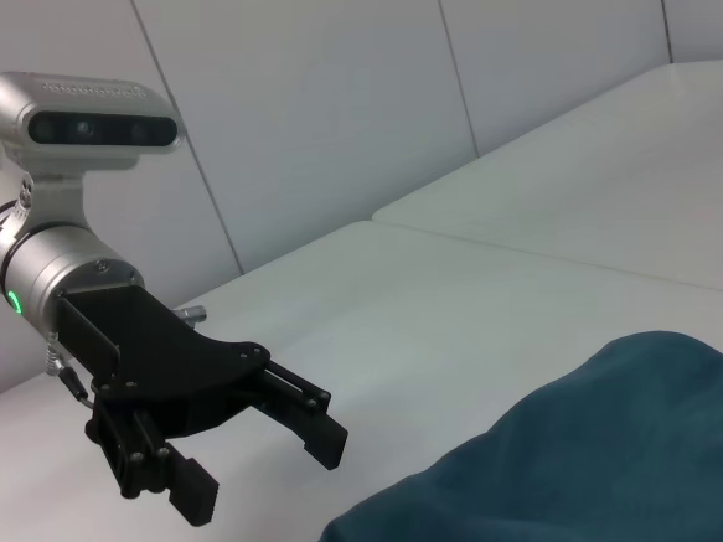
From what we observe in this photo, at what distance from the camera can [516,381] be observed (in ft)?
1.697

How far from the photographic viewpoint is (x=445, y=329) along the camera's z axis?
62.3cm

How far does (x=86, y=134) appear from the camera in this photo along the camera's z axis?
409mm

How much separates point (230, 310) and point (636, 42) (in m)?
0.769

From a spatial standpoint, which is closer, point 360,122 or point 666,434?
point 666,434

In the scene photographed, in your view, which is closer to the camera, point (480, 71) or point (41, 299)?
point (41, 299)

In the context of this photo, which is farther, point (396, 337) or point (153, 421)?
point (396, 337)

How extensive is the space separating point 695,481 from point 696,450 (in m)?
0.023

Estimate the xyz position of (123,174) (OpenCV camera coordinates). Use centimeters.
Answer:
(-28.1, -11.4, 89.2)

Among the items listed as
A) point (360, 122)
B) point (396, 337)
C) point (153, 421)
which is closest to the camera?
point (153, 421)

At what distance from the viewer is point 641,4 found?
45.34 inches

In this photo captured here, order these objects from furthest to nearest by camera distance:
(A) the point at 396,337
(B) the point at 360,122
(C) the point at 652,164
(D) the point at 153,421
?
1. (B) the point at 360,122
2. (C) the point at 652,164
3. (A) the point at 396,337
4. (D) the point at 153,421

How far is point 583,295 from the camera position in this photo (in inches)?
23.58

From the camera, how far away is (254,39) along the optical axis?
0.922m

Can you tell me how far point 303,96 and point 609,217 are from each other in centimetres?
43.1

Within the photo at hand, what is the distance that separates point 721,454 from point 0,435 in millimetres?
634

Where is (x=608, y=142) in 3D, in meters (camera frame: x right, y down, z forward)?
(0.307, -0.161, 0.941)

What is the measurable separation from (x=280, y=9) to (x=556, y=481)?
0.708 metres

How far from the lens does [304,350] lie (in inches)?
26.62

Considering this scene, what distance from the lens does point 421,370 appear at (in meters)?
0.574

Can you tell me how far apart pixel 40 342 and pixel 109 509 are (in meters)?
0.392

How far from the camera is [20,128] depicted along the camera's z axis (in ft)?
1.268

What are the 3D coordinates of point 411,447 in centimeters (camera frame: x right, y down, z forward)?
(3.2, 11.4, 48.7)
